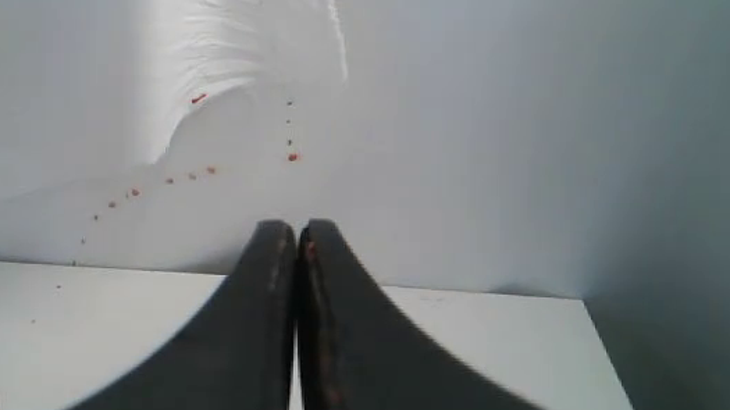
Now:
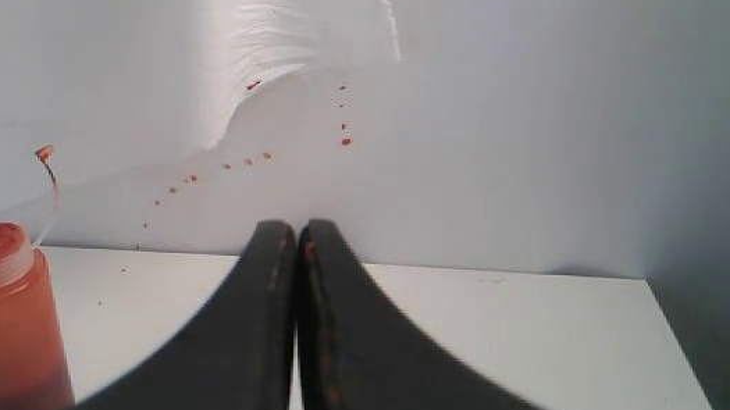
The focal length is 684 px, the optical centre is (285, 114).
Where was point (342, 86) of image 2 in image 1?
[289, 102]
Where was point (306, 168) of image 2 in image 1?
[251, 184]
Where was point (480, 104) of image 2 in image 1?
[425, 122]
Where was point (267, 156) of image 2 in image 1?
[211, 171]
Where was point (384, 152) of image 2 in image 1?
[330, 168]
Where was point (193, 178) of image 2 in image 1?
[135, 193]
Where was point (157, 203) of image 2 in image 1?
[96, 218]
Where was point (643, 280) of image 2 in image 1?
[579, 299]
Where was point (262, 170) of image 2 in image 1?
[206, 185]
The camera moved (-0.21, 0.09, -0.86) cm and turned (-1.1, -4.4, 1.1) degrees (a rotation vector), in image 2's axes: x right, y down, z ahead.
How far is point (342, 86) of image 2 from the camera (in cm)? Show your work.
In image 1: (289, 102)
Lens distortion: small
Without the rotation = (289, 102) rotated by (1.1, 4.4, -1.1) degrees = (341, 88)
Disparity in y = 88 - 86 = 2 px, too small to triangulate
Depth by eye ≈ 63.4 cm
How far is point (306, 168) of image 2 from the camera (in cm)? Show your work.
In image 1: (251, 184)
Lens distortion: small
Without the rotation = (251, 184) rotated by (1.1, 4.4, -1.1) degrees = (305, 171)
Disparity in y = 171 - 168 = 3 px, too small to triangulate
Depth by eye ≈ 68.1 cm
